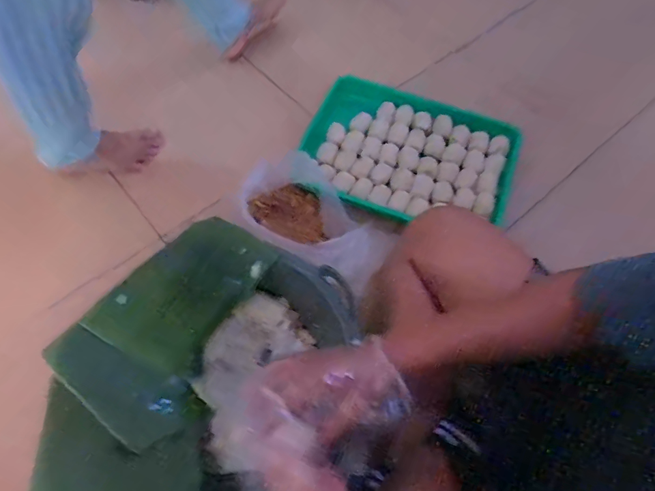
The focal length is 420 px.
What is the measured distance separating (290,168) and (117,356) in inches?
17.73

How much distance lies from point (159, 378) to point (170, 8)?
811 millimetres

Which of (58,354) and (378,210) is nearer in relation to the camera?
(58,354)

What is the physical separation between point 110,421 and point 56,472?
69mm

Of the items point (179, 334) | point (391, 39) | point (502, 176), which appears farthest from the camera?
point (502, 176)

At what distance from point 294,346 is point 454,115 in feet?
1.848

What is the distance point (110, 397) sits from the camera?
0.523m

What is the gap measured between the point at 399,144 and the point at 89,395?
671 millimetres

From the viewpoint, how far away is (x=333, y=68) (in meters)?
0.914

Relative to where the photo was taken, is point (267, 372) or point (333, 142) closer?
point (267, 372)

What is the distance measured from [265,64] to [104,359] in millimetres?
727

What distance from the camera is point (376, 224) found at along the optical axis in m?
0.769

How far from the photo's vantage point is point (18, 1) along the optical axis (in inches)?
19.87

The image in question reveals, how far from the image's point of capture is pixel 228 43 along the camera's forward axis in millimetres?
960

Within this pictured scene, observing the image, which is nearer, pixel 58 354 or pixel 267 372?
pixel 58 354

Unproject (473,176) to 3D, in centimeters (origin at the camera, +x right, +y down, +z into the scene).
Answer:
(28.0, -13.2, 81.3)

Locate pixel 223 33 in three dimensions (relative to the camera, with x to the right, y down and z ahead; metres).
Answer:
(-0.232, -0.473, 0.941)

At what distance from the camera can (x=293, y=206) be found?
784mm

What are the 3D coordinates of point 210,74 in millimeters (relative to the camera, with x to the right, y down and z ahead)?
(-300, -439, 1085)

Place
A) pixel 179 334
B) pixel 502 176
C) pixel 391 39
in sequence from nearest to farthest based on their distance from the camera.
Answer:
pixel 179 334, pixel 391 39, pixel 502 176

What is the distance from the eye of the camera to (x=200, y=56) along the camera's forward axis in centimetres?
105.1

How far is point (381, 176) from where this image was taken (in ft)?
2.705

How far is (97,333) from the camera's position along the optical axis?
21.62 inches
